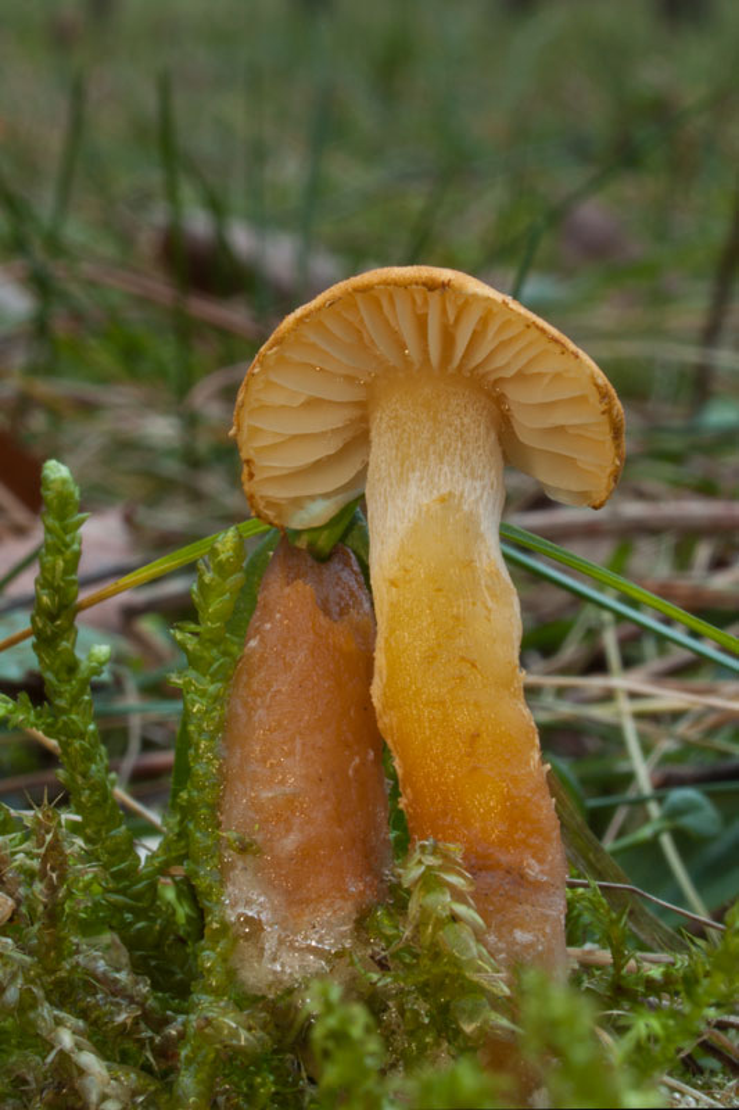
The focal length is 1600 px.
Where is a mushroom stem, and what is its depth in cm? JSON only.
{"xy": [458, 656], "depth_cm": 9.8}
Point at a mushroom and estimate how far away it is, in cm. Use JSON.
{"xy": [440, 544], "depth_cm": 10.0}
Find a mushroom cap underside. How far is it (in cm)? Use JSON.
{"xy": [427, 342], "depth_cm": 10.1}
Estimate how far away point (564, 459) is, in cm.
10.8
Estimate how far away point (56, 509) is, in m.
0.100
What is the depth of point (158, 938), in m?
0.099
